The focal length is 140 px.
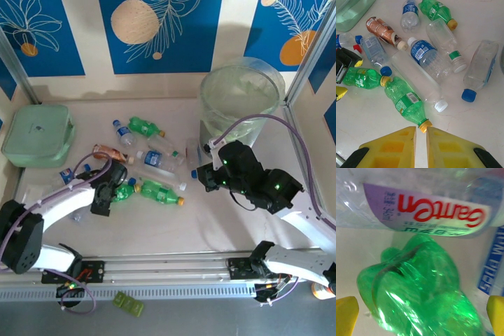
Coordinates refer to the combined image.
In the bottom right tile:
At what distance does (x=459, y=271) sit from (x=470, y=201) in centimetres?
8.4

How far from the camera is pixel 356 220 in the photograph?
64mm

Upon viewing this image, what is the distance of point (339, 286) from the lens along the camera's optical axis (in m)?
0.106

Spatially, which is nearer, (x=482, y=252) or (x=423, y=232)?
(x=423, y=232)

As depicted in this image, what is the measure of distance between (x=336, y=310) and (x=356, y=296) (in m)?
0.040

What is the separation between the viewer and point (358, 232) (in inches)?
4.00

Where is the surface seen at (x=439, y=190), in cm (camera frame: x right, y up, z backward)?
(0.9, 2.8, -6.2)

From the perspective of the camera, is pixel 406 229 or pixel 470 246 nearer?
pixel 406 229

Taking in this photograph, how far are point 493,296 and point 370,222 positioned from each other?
3.34 inches

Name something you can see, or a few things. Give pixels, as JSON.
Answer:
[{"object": "crushed green bottle", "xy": [413, 287]}]

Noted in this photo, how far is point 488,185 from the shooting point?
7.3 centimetres

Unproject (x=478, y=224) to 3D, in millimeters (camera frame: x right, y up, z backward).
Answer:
(32, 15, -76)

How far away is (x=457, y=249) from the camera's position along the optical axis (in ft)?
0.434

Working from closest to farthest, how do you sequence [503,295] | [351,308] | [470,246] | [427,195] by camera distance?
1. [427,195]
2. [351,308]
3. [503,295]
4. [470,246]

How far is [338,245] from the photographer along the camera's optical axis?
9.9 centimetres

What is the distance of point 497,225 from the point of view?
0.335 feet

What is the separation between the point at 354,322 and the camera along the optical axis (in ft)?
0.292
